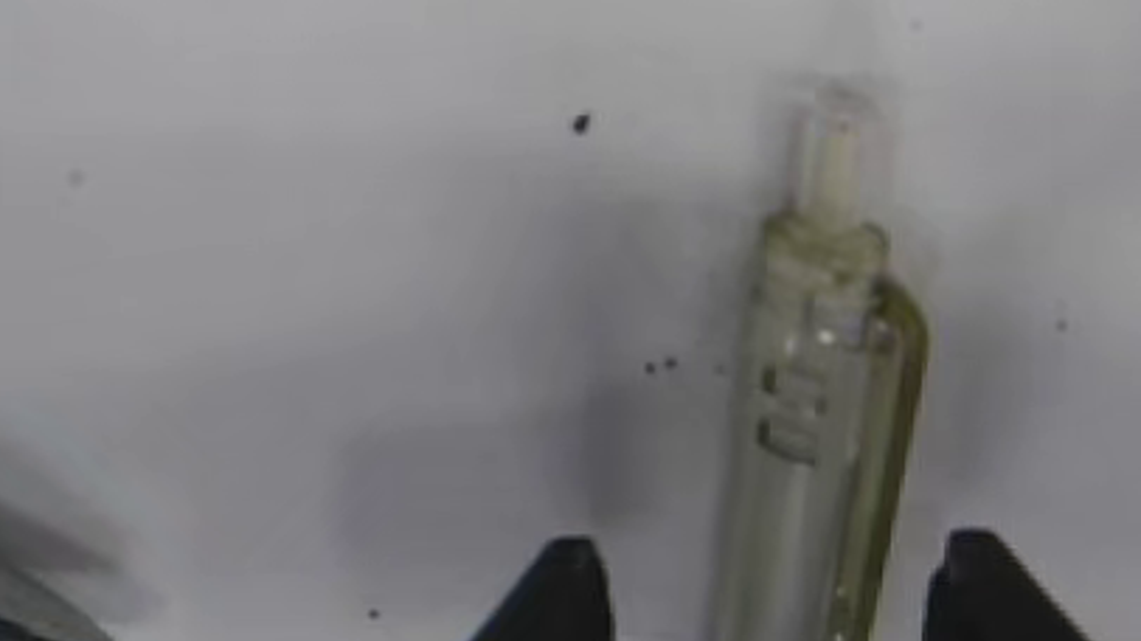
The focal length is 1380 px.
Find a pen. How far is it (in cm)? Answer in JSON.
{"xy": [805, 428], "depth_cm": 11.8}
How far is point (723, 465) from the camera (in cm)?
12.8
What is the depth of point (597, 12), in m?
0.111
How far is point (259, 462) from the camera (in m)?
0.126
